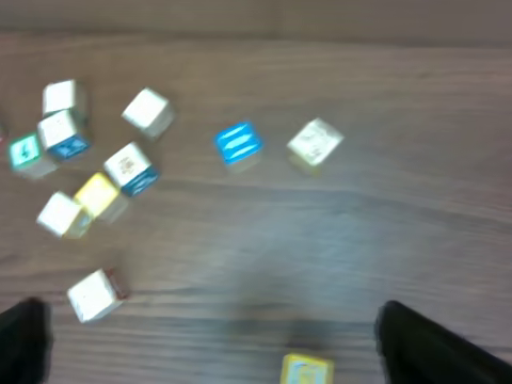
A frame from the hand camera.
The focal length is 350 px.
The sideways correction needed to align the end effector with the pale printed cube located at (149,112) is 2.6 in left.
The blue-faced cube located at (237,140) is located 8.3 in from the end effector's fingertips.
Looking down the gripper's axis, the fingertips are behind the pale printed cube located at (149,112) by 9.5 in.
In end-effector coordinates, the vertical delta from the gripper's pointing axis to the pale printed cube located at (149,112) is 0.2 in up.
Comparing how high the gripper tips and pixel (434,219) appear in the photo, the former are lower.
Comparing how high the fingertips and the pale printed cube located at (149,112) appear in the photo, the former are lower.
